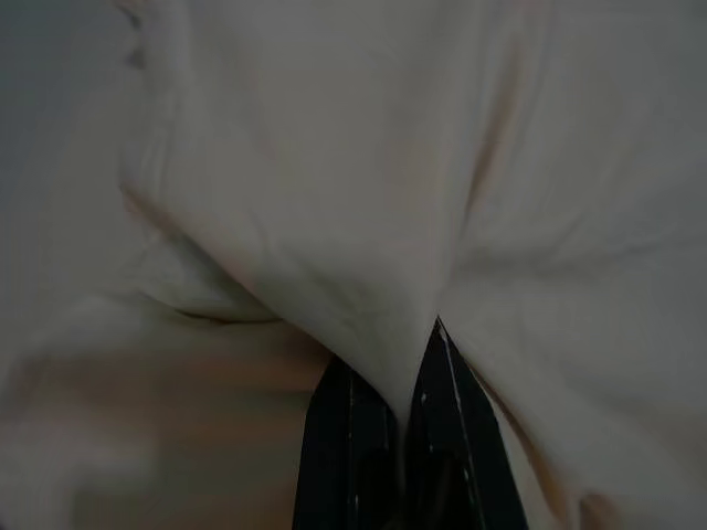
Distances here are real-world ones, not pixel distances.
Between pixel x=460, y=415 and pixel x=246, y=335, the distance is 4cm.
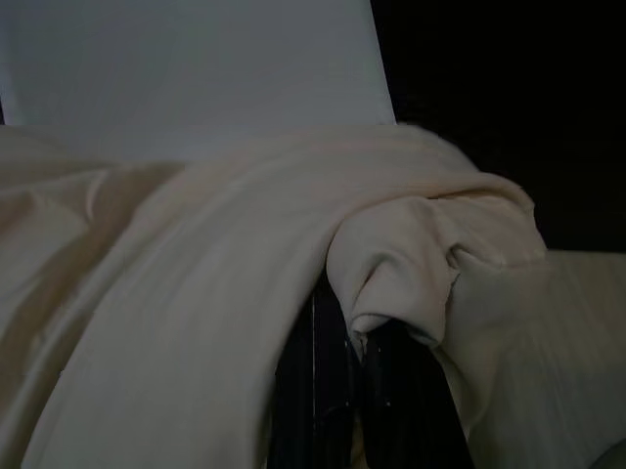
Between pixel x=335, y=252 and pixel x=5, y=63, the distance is 44cm.
